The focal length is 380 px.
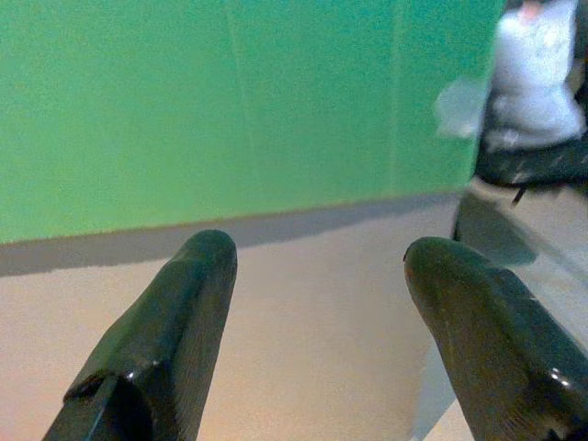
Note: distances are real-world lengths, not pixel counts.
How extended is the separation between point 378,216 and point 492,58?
161 millimetres

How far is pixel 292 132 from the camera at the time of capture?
0.30 meters

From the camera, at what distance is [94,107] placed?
0.27 m

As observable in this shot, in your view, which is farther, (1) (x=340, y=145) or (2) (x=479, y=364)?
(1) (x=340, y=145)

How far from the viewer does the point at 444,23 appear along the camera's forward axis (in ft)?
0.86

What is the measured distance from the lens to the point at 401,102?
294 millimetres

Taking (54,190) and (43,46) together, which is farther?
(54,190)

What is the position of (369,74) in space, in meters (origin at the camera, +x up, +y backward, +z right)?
(0.108, -0.278, 0.054)

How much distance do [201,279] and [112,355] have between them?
0.02 m

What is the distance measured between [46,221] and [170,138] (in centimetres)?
14.5

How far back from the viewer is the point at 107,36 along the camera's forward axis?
248 millimetres

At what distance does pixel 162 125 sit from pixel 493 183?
0.84 meters

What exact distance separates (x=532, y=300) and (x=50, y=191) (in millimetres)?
353

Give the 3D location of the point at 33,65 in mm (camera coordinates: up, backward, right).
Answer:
(106, -255, -181)

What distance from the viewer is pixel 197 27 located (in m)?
0.25

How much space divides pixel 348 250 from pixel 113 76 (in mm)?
259

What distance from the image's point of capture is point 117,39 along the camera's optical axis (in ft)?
0.82

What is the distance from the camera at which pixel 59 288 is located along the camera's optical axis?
39.0 cm

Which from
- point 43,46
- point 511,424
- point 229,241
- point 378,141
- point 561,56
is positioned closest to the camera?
point 511,424

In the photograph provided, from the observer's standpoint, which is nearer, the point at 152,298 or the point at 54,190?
the point at 152,298

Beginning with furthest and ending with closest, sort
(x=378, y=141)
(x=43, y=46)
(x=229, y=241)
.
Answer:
1. (x=378, y=141)
2. (x=43, y=46)
3. (x=229, y=241)

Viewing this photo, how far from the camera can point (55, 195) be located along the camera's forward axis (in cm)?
31.5

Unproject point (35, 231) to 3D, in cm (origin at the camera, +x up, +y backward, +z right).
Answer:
(-1.1, -33.6, -23.7)
